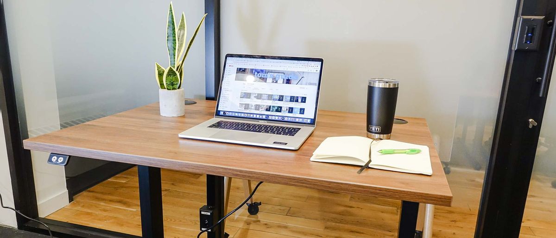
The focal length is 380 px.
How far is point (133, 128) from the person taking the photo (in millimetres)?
1181

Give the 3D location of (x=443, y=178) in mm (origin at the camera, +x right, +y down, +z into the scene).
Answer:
(358, 130, 812)

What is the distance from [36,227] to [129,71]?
907 mm

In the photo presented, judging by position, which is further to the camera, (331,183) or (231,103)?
(231,103)

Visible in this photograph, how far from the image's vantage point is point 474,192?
1722mm

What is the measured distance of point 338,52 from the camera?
5.71ft

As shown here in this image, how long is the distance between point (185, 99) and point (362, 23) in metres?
0.87

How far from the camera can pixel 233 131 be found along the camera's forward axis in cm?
113

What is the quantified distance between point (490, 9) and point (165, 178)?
195cm

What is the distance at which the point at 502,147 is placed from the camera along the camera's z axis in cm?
150

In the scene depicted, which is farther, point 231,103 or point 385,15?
point 385,15

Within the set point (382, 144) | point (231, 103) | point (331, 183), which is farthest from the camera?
point (231, 103)

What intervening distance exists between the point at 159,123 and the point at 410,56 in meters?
1.10

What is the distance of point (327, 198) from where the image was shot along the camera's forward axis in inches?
82.8

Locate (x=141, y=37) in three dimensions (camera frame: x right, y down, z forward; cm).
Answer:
(-74, -44, 204)

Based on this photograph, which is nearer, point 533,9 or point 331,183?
point 331,183

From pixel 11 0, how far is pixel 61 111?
56 centimetres

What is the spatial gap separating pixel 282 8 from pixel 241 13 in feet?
0.70

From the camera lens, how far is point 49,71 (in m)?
1.82

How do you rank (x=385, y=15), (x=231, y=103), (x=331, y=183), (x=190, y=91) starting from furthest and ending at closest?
(x=190, y=91) → (x=385, y=15) → (x=231, y=103) → (x=331, y=183)

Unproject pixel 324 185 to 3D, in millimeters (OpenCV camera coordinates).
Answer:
(99, 142, 800)

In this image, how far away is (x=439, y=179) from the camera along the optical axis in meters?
0.81

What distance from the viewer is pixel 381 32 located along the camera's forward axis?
5.45 feet
